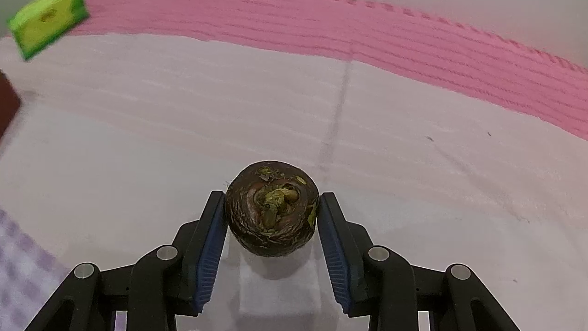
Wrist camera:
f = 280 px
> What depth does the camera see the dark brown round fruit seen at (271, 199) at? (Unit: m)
0.11 m
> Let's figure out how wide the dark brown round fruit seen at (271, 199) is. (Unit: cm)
4 cm
